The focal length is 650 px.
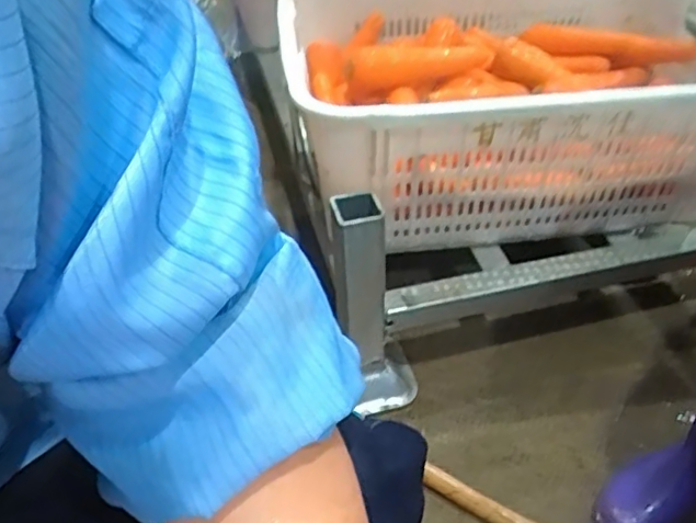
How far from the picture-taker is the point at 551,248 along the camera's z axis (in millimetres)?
869

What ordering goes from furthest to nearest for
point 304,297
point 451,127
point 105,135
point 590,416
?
point 590,416 → point 451,127 → point 304,297 → point 105,135

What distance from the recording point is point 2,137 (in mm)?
148

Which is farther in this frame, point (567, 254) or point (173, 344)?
point (567, 254)

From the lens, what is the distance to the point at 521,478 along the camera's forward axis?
77.3 cm

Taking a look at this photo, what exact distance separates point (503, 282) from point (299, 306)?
1.976 ft

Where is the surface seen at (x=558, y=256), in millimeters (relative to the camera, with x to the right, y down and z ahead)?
(282, -7, 857)

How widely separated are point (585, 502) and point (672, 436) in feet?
0.513

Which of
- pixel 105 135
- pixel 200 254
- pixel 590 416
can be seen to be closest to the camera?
pixel 105 135

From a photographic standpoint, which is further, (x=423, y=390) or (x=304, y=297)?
(x=423, y=390)

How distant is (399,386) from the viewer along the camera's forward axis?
2.811ft

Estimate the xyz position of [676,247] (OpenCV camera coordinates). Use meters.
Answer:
(0.441, -0.019, 0.852)

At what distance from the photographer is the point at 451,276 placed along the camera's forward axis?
831mm

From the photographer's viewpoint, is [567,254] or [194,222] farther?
[567,254]

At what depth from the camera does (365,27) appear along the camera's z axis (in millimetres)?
940

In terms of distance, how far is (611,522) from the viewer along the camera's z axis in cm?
71.0

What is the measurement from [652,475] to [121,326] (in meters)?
0.700

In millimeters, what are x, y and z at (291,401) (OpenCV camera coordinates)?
(-20, 51, 232)

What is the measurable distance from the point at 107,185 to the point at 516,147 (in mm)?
637

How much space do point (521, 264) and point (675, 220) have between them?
9.87 inches

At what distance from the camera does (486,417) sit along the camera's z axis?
83.6cm

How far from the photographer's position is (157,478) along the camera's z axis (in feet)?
0.768

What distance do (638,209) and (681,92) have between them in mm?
207
